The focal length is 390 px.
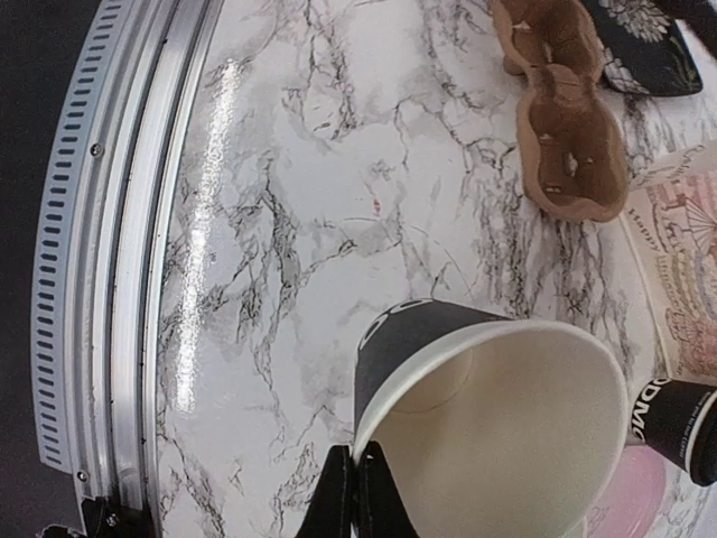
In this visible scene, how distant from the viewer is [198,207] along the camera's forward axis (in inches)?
10.14

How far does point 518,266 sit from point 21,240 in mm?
410

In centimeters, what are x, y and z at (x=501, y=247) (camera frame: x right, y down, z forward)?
(11.6, -1.5, 28.0)

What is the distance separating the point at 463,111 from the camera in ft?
0.91

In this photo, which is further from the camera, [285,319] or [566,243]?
[566,243]

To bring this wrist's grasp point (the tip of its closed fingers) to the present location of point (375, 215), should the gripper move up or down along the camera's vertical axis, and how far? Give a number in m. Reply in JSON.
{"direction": "up", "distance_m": 0.087}

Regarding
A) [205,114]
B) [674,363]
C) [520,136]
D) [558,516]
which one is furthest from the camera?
[674,363]

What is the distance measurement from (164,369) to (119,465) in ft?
0.35

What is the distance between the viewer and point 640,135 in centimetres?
29.7

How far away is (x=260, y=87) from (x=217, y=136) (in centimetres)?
4.8

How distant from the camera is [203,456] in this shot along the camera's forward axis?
0.845 ft

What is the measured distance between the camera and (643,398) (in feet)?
0.90

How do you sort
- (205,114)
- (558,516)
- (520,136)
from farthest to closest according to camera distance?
(205,114) → (520,136) → (558,516)

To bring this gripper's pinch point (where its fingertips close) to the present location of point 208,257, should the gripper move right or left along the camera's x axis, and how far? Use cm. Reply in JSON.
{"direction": "left", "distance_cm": 9.9}

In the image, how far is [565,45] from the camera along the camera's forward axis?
264mm

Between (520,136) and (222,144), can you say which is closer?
(520,136)

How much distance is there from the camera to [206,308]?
0.26m

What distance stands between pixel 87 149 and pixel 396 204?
0.25 m

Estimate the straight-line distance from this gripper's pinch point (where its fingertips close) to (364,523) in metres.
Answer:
0.03

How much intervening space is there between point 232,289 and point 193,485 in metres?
0.16

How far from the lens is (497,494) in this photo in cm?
11.8

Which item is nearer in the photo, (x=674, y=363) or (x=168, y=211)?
(x=168, y=211)

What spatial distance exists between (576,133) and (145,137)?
13.72 inches

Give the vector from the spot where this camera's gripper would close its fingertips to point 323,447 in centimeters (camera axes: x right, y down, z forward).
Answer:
(-2.1, 8.3, 17.3)

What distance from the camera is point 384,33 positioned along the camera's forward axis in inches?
10.65

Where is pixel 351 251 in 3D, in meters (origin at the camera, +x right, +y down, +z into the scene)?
(0.001, -0.010, 0.268)

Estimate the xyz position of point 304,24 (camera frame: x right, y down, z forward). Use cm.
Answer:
(-3.6, -19.2, 26.4)
